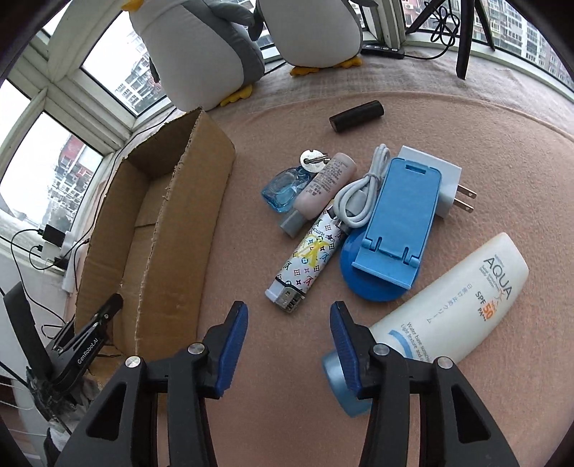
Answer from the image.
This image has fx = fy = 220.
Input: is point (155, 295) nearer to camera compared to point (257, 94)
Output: yes
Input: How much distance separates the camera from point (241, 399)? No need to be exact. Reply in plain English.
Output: Maybe 0.13 m.
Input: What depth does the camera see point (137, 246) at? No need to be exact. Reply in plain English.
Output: I'd say 0.23 m.
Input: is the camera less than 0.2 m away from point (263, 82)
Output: no
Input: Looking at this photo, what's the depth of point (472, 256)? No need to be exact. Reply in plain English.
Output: It's about 0.10 m away.
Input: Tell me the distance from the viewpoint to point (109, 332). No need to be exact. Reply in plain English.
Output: Its depth is about 0.20 m.
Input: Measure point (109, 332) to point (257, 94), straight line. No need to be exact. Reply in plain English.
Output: Roughly 0.39 m.
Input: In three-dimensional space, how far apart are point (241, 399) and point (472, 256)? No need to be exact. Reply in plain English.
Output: Somewhere around 0.18 m.
